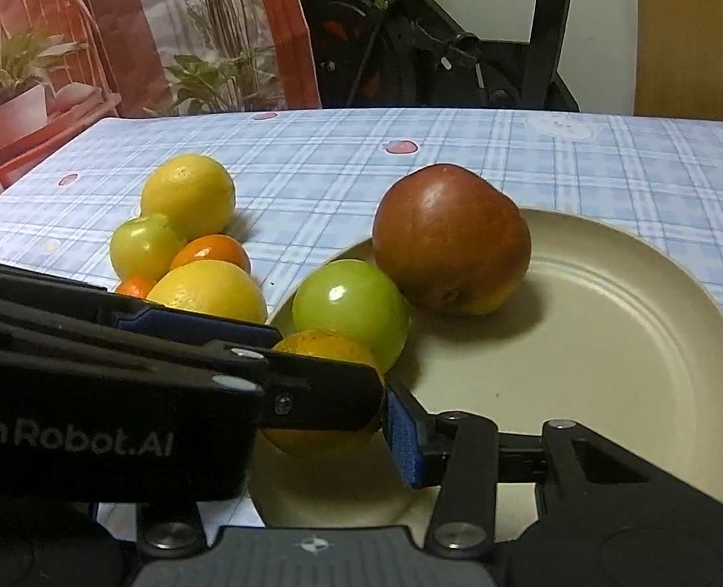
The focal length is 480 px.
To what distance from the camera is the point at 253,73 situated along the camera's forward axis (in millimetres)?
1067

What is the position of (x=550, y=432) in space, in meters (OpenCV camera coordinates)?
(0.039, 0.029, 0.094)

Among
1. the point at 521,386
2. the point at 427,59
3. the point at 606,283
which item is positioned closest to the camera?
the point at 521,386

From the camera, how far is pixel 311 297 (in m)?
0.184

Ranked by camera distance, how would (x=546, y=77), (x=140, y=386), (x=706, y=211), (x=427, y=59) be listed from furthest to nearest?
(x=427, y=59), (x=546, y=77), (x=706, y=211), (x=140, y=386)

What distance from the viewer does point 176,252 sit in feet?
0.831

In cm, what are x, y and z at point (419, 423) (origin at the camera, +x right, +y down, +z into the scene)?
(1.3, 2.9, 10.8)

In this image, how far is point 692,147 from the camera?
313mm

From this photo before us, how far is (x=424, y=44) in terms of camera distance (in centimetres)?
78.6

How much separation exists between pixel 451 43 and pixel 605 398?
2.479 ft

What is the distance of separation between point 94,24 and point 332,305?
94.3cm

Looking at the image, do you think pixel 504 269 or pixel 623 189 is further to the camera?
pixel 623 189

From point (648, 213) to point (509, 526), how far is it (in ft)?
0.688

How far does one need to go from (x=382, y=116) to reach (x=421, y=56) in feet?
2.588

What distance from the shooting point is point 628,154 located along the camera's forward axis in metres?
0.312

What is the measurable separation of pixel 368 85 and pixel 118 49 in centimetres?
64.3

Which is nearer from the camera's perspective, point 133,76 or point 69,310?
point 69,310

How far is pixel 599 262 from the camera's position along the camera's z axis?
0.213m

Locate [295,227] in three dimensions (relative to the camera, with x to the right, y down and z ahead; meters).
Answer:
(-0.041, -0.041, 0.304)

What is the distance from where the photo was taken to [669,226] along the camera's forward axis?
24.6 cm

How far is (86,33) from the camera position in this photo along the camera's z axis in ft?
2.491

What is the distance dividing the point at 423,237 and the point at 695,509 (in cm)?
14.7

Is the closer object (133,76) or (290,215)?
(290,215)
